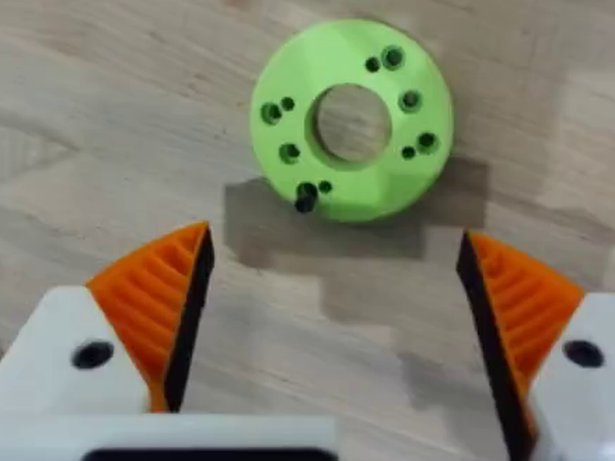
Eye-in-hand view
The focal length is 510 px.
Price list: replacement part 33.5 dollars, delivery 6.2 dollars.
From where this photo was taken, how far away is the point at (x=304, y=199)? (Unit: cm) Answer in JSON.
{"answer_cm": 23.2}

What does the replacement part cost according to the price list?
The replacement part costs 33.5 dollars.

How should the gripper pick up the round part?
Grip it gently by its outer edges

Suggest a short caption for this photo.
Gripper approaching a ring-shaped part

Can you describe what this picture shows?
A bright green ring with several small holes lies on a pale wood-look surface, with two orange, black and white gripper fingers in the foreground.

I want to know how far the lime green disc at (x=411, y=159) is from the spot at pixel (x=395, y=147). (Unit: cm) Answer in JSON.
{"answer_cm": 0.9}

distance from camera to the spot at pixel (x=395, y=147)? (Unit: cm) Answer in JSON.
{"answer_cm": 22.1}

